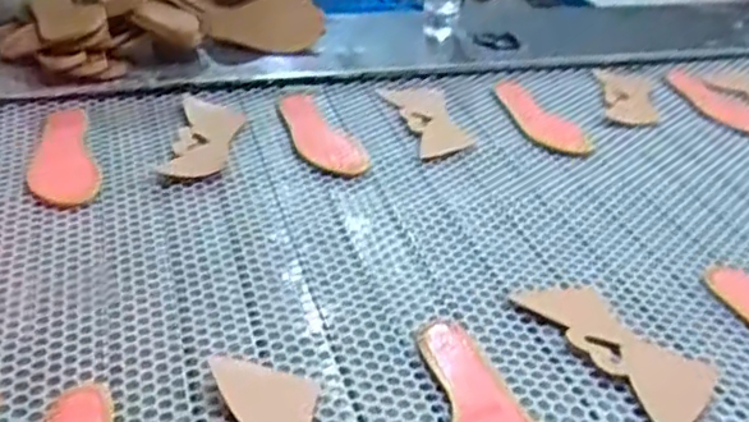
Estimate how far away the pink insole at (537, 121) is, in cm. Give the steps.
Edges: (493, 87), (586, 154)
Actual size: about 17.4 cm
Size in pixels = sqrt((586 - 493)^2 + (154 - 87)^2) = 115 px
Focal length: about 770 px
Distance from the camera = focal length * actual size / size in pixels = 770 * 17.4 / 115 = 116.5 cm
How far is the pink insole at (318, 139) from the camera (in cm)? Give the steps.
Edges: (280, 98), (359, 174)
Actual size: about 15.1 cm
Size in pixels = sqrt((359 - 280)^2 + (174 - 98)^2) = 110 px
Distance from the camera = focal length * actual size / size in pixels = 770 * 15.1 / 110 = 105.7 cm
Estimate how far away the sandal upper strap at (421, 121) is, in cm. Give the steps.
Edges: (375, 90), (473, 143)
Actual size: about 16.4 cm
Size in pixels = sqrt((473 - 375)^2 + (143 - 90)^2) = 111 px
Distance from the camera = focal length * actual size / size in pixels = 770 * 16.4 / 111 = 113.8 cm
